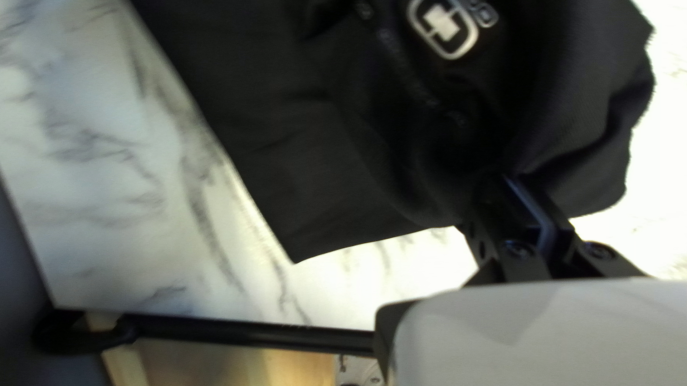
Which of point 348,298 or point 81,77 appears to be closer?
point 81,77

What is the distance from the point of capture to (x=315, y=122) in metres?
0.288

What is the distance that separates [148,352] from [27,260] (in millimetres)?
165

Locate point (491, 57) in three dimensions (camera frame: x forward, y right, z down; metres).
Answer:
(0.168, 0.064, -0.063)

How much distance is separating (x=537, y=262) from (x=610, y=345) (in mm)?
42

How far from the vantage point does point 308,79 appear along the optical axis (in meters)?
0.272

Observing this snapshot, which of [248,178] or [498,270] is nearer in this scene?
[498,270]

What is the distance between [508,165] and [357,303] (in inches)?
10.50

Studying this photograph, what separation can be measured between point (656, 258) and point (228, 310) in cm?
39.9

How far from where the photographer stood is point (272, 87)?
27.7 cm

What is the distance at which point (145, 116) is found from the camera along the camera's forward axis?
31.9cm

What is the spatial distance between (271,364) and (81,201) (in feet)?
0.864

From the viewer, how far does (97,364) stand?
0.492m

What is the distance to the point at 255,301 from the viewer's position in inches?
15.63

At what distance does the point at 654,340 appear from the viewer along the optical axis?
6.5 cm

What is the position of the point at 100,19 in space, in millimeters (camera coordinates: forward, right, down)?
(288, -183, -137)

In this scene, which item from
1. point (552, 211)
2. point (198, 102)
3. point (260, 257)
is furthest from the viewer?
point (260, 257)

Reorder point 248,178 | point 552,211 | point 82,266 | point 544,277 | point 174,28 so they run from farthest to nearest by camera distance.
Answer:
point 82,266 > point 248,178 > point 174,28 > point 552,211 > point 544,277

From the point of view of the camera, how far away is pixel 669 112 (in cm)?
27.7

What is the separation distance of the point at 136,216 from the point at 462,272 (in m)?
0.309

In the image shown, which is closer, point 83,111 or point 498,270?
point 498,270

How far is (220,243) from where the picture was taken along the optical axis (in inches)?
14.54

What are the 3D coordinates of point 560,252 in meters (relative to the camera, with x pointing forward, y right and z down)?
(0.116, 0.065, 0.015)
